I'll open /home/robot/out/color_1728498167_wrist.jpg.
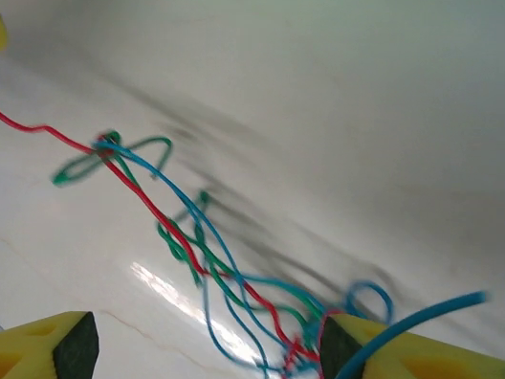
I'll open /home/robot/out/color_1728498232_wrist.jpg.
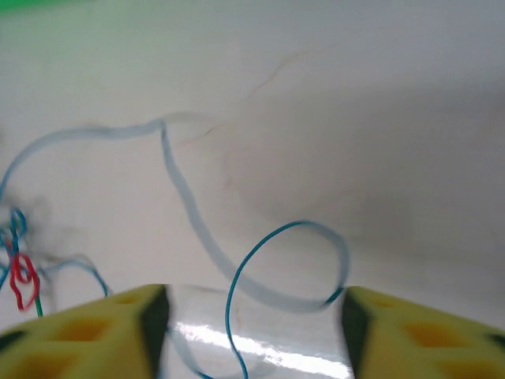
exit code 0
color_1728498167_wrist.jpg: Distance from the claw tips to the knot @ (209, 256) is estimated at 0.120 m.
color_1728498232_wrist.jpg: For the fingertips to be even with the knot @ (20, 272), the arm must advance 0.116 m.
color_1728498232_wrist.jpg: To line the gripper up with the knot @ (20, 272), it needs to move 0.184 m left.
